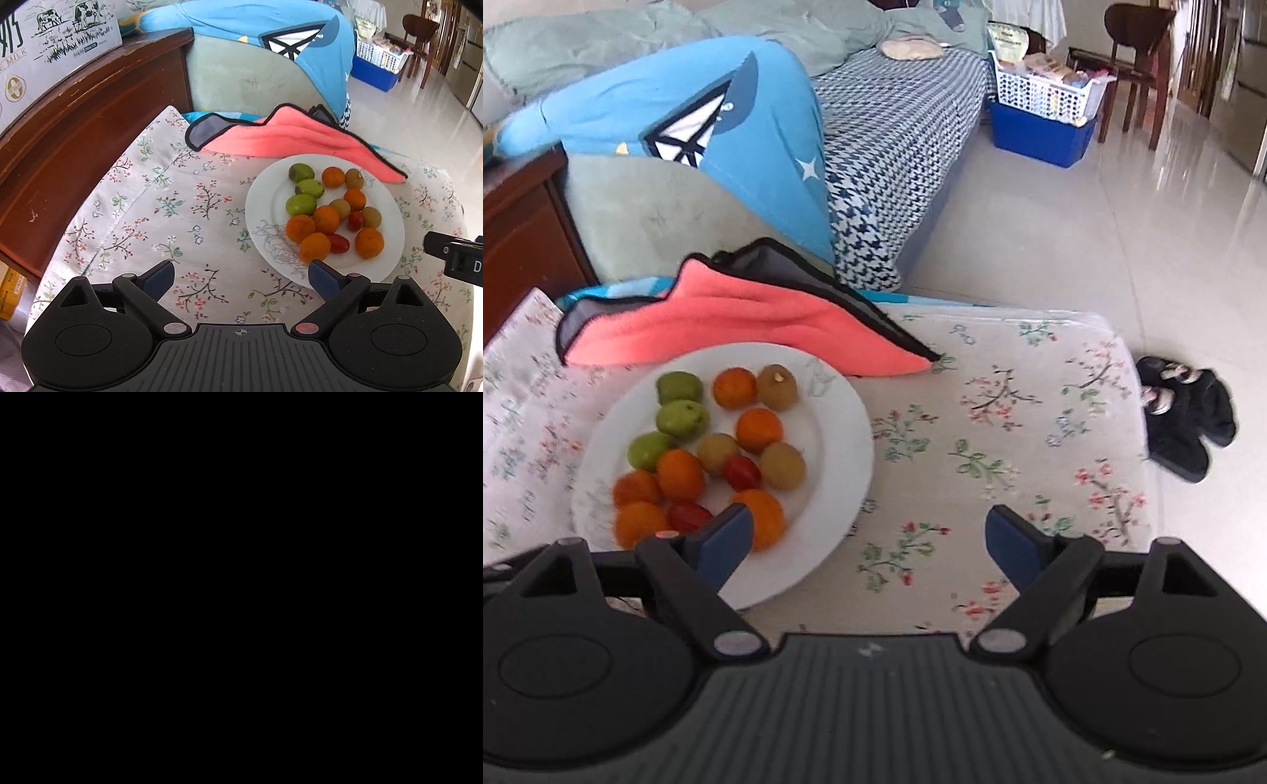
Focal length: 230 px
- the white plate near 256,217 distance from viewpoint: 25.4 cm
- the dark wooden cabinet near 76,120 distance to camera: 20.7 cm
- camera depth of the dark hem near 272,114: 35.8 cm
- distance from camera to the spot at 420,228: 25.0 cm
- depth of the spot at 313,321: 6.3 cm
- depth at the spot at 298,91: 35.5 cm
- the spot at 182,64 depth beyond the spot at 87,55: 15.8 cm
